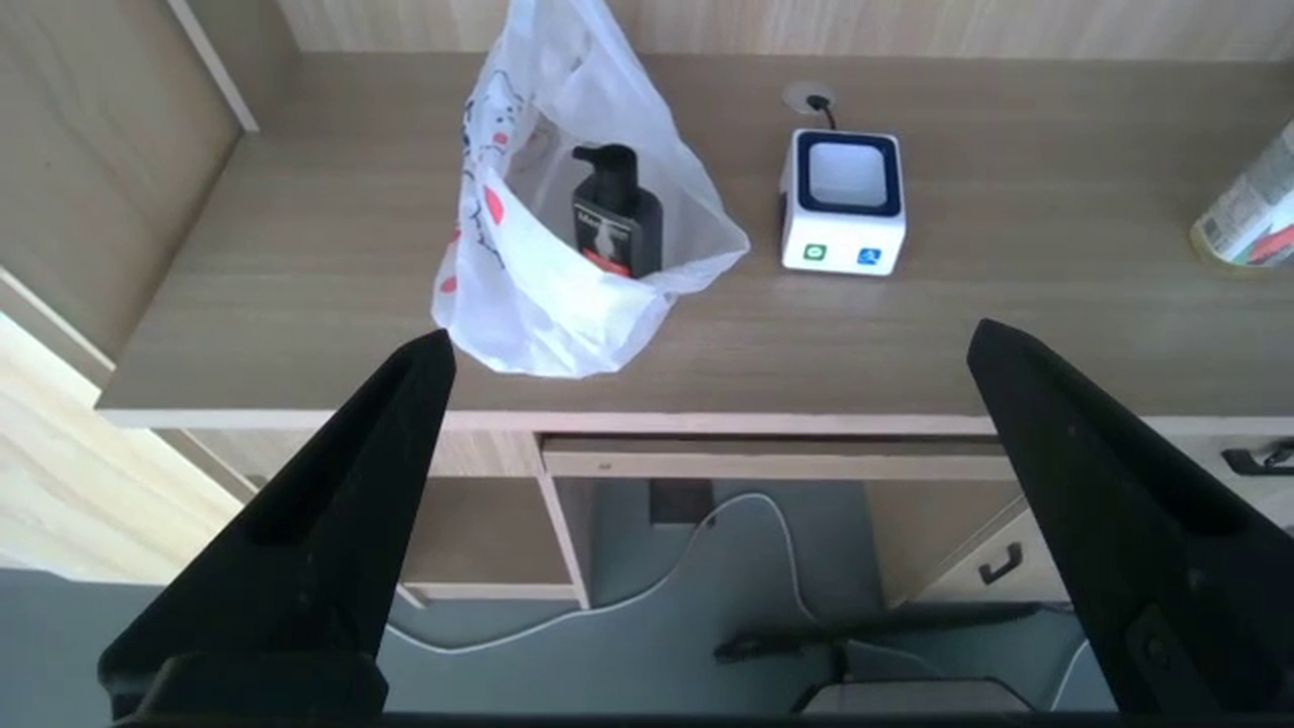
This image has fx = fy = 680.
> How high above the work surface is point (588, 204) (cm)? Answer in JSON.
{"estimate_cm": 9.8}
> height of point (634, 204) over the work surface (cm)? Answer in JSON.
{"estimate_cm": 10.2}
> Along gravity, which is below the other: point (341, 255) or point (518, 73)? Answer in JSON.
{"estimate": "point (341, 255)"}
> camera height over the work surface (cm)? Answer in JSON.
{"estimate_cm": 43.7}
